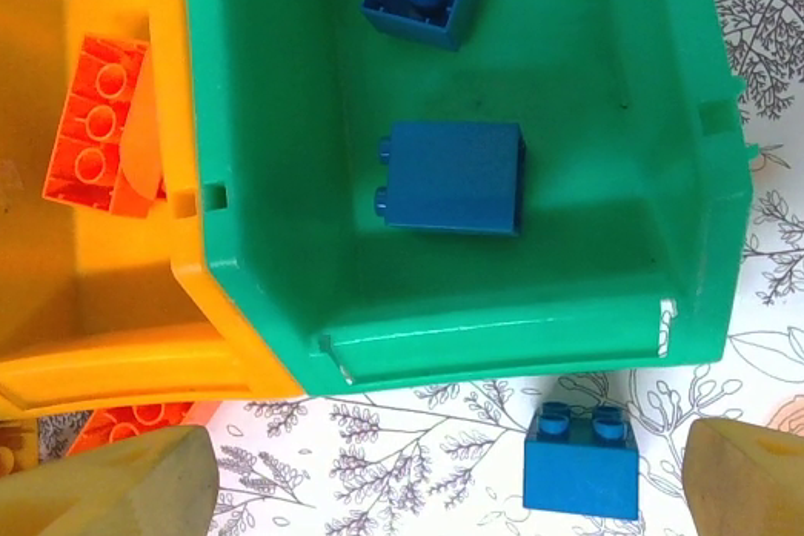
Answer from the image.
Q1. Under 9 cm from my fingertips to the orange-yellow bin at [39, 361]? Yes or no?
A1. no

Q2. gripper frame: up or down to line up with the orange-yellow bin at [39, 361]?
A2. down

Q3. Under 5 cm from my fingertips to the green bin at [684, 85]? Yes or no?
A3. no

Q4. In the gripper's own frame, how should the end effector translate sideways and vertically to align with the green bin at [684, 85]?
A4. 4.8 cm to the right, 4.6 cm up

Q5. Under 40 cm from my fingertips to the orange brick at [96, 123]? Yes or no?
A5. yes

